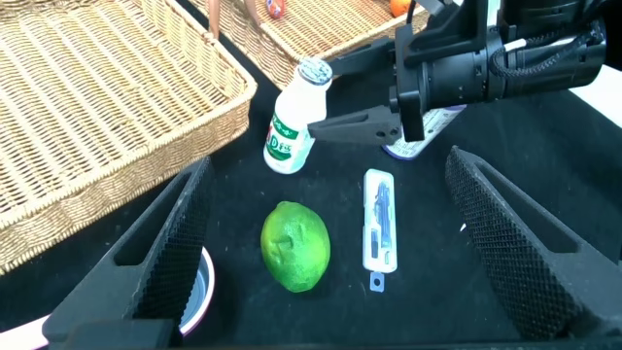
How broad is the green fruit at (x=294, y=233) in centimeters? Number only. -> 7.0
